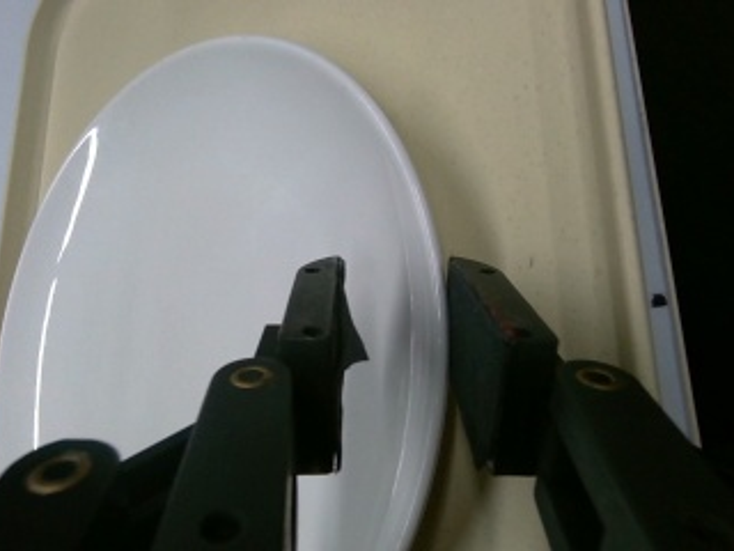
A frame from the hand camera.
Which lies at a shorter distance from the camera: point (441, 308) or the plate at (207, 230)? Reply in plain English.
Of the two, point (441, 308) and the plate at (207, 230), the one nearest the camera is point (441, 308).
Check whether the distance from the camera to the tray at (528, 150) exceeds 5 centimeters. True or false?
true
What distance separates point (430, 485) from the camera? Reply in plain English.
Measured from the camera, point (430, 485) is 9.7 centimeters away.
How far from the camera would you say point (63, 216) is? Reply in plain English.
Looking through the camera, point (63, 216) is about 20.8 centimeters away.
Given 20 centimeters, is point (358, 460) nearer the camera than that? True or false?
true
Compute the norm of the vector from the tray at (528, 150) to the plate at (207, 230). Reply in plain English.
The distance of the tray at (528, 150) from the plate at (207, 230) is about 10.5 centimeters.
